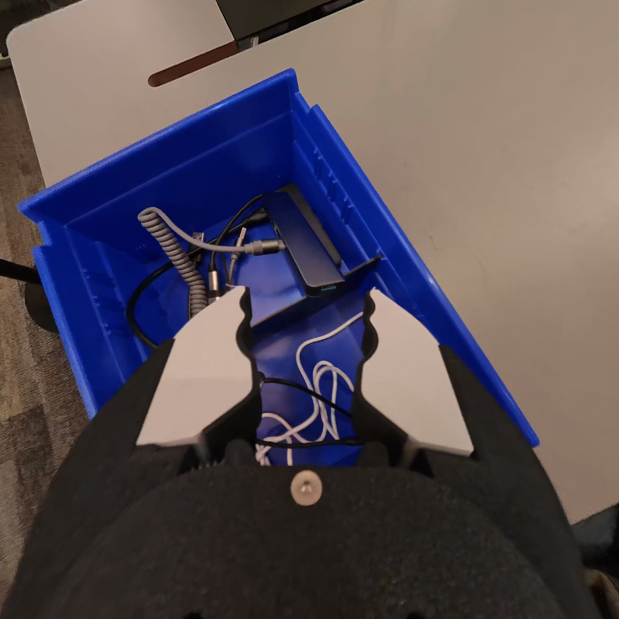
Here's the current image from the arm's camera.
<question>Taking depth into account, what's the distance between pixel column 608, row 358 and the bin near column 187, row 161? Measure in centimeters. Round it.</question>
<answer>Estimated: 40 centimeters.</answer>
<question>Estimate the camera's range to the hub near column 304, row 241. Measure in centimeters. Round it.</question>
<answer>I'd estimate 19 centimeters.</answer>
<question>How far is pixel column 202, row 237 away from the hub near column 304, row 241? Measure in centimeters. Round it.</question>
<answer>13 centimeters or so.</answer>
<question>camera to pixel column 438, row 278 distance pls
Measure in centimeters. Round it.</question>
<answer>About 26 centimeters from the camera.</answer>
